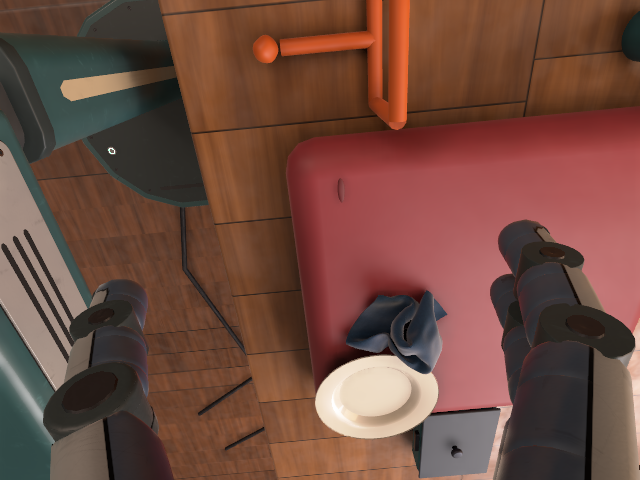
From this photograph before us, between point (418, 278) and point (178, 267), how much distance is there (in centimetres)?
118.6

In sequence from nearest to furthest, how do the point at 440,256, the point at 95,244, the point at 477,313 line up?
the point at 440,256, the point at 477,313, the point at 95,244

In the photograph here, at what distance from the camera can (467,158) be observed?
1.248ft

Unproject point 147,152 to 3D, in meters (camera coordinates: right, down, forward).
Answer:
(-0.461, -0.234, 0.965)

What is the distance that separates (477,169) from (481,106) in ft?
0.314

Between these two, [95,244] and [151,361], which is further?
[151,361]

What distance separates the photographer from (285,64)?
0.397m

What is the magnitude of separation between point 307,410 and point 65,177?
1.147 m

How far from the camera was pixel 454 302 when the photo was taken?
46.8 centimetres

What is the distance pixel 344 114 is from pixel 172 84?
14.23 inches

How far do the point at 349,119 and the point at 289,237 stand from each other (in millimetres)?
174

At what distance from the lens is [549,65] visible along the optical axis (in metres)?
0.409

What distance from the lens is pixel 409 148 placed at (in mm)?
380

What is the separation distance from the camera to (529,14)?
384mm

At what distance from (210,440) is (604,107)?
2.147 metres

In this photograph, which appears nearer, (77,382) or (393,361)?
(77,382)

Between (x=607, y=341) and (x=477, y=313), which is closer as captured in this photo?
(x=607, y=341)

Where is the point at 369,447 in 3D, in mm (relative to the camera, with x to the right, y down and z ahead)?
(100, 419, 729)

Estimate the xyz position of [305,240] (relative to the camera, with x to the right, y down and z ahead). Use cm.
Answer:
(-1.7, 0.1, 42.6)

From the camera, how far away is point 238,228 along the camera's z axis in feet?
1.603

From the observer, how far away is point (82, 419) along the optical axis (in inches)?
2.66

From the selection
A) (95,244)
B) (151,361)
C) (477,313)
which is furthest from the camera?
(151,361)

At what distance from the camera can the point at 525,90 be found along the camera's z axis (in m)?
0.420
